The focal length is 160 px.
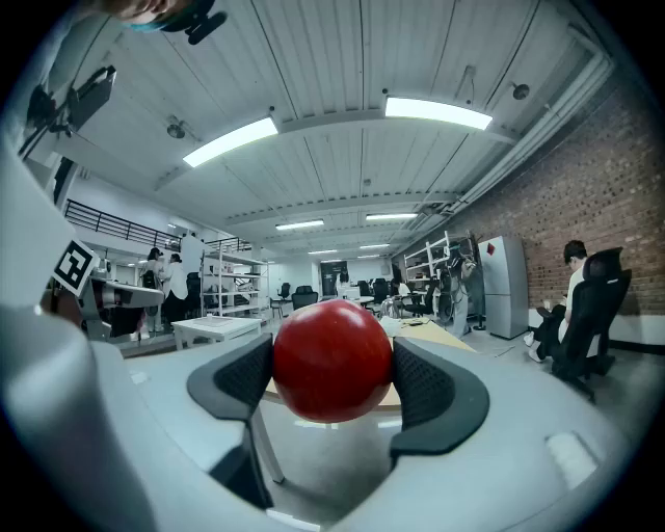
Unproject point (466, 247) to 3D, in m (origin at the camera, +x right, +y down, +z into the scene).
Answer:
(3.013, -0.300, 2.975)

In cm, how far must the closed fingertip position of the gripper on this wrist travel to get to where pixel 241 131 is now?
175.2

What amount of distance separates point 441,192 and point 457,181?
466 millimetres

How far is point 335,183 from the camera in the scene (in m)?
2.612

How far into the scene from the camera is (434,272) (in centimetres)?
371.3

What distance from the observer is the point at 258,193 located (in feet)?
8.709

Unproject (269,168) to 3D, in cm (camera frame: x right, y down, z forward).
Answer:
(-97.6, -139.0, 207.3)

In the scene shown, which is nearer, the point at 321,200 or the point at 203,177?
the point at 203,177

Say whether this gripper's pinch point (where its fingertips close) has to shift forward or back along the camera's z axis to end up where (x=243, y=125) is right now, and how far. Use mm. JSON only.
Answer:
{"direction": "forward", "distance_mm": 900}

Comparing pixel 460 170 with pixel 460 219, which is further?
pixel 460 219

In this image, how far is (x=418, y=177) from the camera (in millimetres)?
2440

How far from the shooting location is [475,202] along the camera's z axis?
246.0 cm

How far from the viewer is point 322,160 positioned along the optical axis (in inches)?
80.34

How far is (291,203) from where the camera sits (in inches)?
123.28

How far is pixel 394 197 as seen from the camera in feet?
9.854

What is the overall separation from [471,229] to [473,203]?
557 millimetres

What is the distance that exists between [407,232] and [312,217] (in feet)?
10.099

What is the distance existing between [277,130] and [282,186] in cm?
145.7

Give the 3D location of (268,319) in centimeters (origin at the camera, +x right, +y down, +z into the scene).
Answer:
(-194.3, 173.3, 427.9)

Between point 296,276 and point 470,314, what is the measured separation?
5126 millimetres

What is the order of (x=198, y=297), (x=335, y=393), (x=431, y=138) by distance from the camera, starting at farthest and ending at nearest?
(x=198, y=297), (x=431, y=138), (x=335, y=393)

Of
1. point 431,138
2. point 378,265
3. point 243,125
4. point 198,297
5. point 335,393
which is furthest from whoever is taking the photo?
point 378,265

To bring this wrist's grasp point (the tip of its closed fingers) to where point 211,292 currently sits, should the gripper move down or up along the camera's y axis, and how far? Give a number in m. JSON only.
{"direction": "down", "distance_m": 0.604}

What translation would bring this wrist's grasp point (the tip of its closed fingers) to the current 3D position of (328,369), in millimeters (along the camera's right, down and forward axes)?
(5, -4, -44)

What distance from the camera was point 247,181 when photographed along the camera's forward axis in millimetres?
2263

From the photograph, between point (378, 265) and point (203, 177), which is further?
point (378, 265)

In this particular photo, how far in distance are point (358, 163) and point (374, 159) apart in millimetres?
242
